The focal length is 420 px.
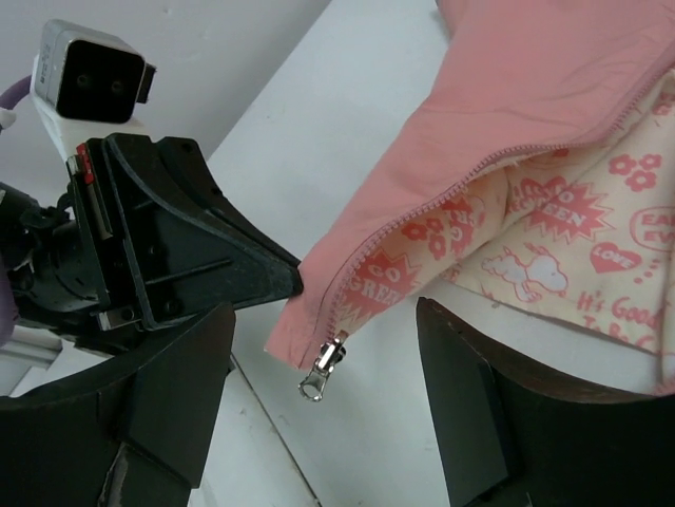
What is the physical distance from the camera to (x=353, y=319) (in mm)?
201

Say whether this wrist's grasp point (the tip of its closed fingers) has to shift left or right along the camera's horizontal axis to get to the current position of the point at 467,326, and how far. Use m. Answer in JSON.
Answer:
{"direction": "right", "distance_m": 0.040}

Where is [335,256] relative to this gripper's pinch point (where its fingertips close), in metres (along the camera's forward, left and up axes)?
(0.036, -0.003, 0.019)

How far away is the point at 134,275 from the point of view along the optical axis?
207mm

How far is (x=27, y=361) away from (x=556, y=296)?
2.450ft

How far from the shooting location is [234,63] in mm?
665

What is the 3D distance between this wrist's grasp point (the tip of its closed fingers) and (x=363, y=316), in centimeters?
6.2

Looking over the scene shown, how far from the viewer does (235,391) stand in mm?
420

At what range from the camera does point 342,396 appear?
0.35m

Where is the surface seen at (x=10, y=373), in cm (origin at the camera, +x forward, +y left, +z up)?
(72.7, 58.2, -20.6)

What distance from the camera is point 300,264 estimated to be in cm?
19.5

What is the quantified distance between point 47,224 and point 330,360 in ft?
0.62

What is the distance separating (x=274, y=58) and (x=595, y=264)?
1.980ft

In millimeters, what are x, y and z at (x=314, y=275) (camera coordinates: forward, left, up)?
(186, 11, -8)

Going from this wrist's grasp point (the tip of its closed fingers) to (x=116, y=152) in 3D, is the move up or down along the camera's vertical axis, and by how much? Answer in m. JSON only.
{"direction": "up", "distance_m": 0.070}

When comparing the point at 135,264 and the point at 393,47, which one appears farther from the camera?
the point at 393,47

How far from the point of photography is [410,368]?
0.33 m

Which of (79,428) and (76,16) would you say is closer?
(79,428)

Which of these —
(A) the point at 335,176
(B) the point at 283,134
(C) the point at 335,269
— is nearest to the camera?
(C) the point at 335,269

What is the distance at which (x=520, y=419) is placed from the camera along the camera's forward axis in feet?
0.21

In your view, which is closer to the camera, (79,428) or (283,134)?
(79,428)

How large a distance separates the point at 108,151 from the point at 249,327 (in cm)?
28.1

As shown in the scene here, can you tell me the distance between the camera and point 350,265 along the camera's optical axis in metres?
0.18

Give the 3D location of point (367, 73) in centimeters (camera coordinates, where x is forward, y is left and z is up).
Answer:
(52.0, -3.5, 22.9)

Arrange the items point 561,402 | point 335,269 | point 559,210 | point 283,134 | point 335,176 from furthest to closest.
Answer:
point 283,134 → point 335,176 → point 559,210 → point 335,269 → point 561,402

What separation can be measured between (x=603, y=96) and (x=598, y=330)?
6.28 inches

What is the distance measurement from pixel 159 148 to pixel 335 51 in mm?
437
